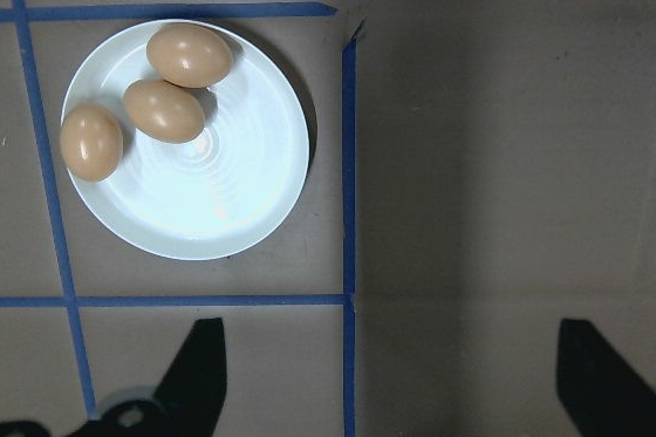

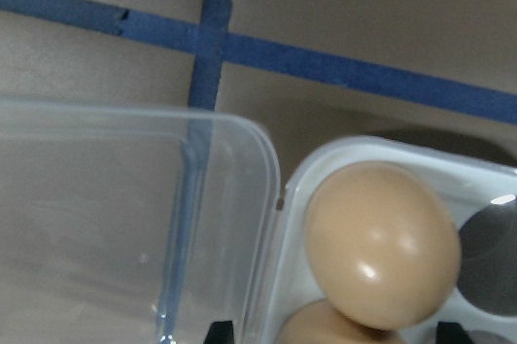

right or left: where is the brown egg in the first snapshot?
Left.
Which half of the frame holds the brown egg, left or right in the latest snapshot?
Right.
